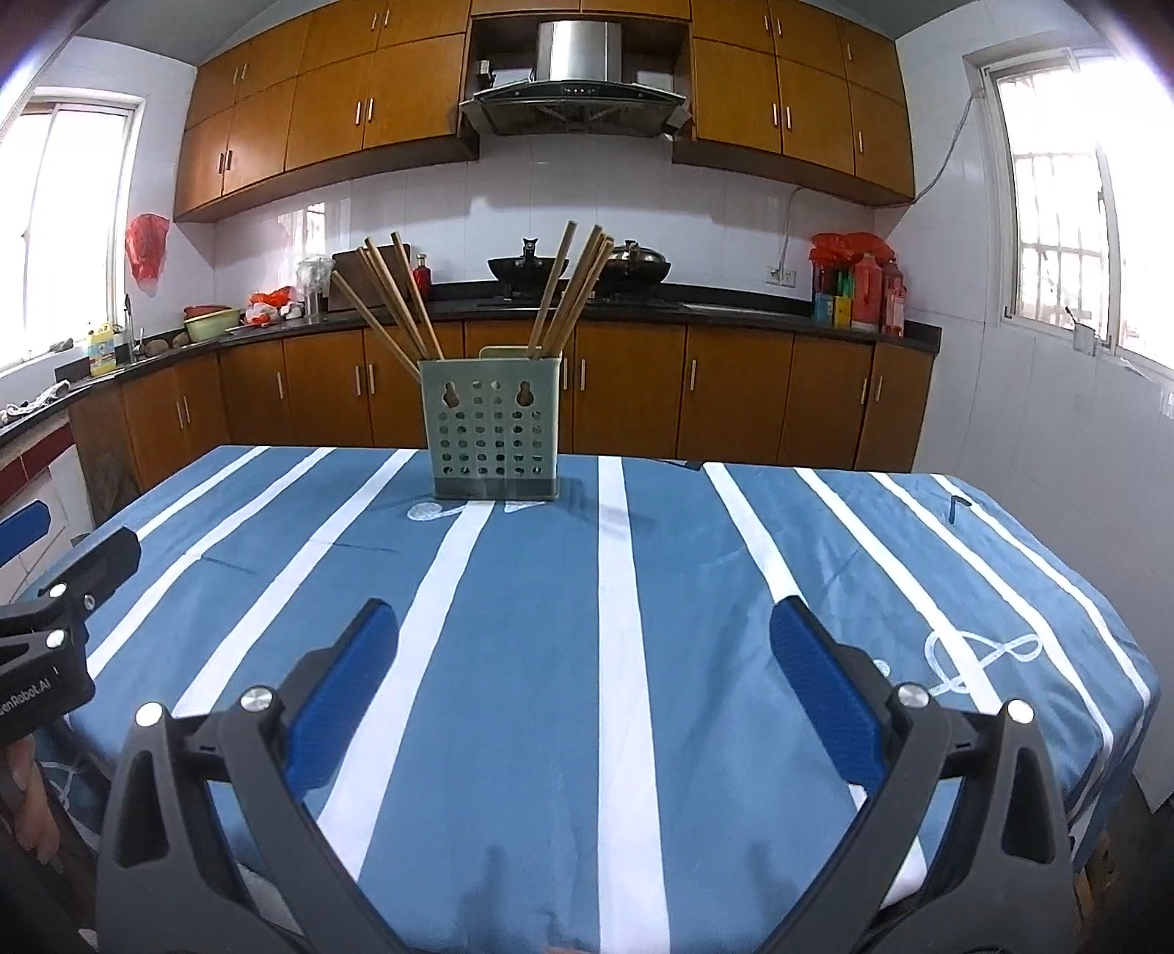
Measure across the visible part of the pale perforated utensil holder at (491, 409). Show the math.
Physical size: about 12.6 cm
Opposite edges: (425, 422), (557, 424)
Size in the image = sqrt((557 - 425)^2 + (424 - 422)^2) = 132 px
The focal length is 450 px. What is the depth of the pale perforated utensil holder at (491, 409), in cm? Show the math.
Depth = focal length * physical size / size in the image = 450 * 12.6 / 132 = 43.0 cm
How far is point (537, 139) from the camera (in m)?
1.59
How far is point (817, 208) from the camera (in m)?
1.70
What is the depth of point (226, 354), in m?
1.37
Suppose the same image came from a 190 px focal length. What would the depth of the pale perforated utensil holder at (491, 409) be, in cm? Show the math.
Depth = focal length * physical size / size in the image = 190 * 12.6 / 132 = 18.1 cm
